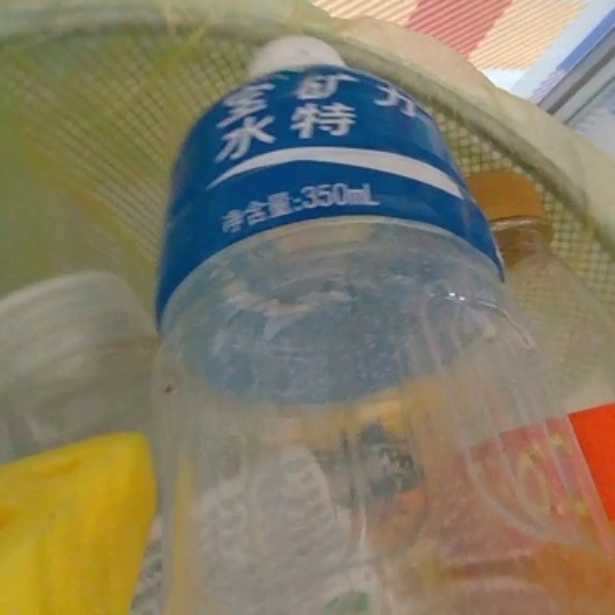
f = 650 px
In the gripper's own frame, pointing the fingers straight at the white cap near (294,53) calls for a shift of 0.022 metres to the left and 0.040 metres up.
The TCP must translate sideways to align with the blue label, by 0.011 metres to the left.
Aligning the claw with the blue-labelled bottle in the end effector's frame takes 0.003 metres to the left and 0.007 metres up.
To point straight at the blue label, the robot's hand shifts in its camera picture up.
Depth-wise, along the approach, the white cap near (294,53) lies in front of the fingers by 0.093 metres.
